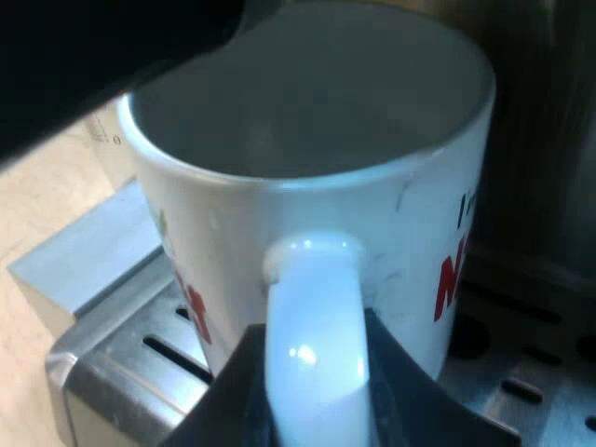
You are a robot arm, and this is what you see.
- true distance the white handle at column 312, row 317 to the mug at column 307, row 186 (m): 0.023
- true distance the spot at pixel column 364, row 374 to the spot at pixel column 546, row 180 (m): 0.121
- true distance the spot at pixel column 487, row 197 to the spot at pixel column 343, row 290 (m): 0.116
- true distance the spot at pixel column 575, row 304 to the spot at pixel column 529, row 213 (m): 0.033
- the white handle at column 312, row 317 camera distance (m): 0.095
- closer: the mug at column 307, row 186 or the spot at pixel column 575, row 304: mug at column 307, row 186
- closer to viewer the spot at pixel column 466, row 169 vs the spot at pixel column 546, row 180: spot at pixel column 466, row 169
